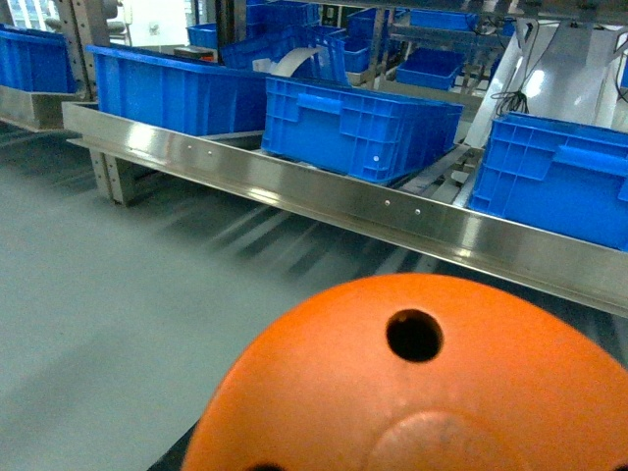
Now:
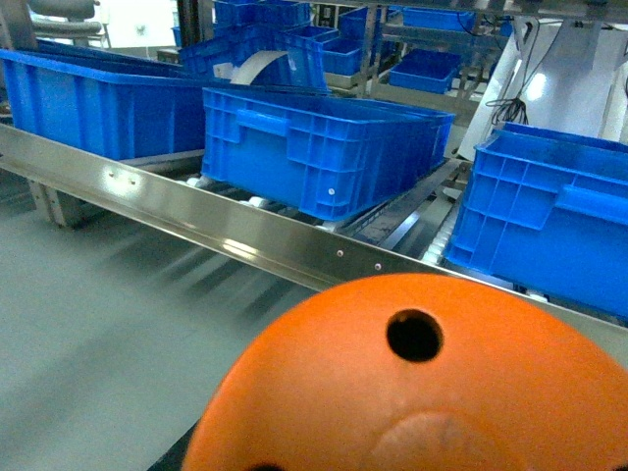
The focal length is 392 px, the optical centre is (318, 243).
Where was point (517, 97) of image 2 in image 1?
[519, 90]
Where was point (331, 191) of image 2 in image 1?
[375, 158]
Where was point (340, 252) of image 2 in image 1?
[387, 202]
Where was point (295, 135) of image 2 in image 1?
[347, 114]
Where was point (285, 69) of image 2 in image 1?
[315, 64]
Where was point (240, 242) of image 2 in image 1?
[299, 200]
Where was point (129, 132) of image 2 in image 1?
[204, 114]
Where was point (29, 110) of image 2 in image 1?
[116, 96]
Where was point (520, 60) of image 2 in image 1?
[522, 57]
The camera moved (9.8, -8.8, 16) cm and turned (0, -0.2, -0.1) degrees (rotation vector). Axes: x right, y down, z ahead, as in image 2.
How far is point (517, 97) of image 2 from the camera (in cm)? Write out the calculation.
Match in image 1: (519, 90)
Lens distortion: small
Without the rotation = (519, 90) rotated by (0, 0.2, 0.1) degrees = (521, 90)
Disparity in y = 90 - 97 = -7 px, too small to triangulate
Estimated depth ≈ 136.7 cm
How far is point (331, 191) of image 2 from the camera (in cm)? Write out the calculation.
Match in image 1: (375, 158)
Lens distortion: small
Without the rotation = (375, 158) rotated by (0, 0.2, 0.1) degrees = (377, 158)
Disparity in x = 377 - 331 = 46 px
Pixels from centre = 377 - 318 = 59 px
Depth = (focal length * move right - pixels from centre * move ahead) / disparity = (392 * 9.8 - 59 * 16) / 46 = (3841.6 - 944) / 46 = 2897.6 / 46 = 63.0 cm
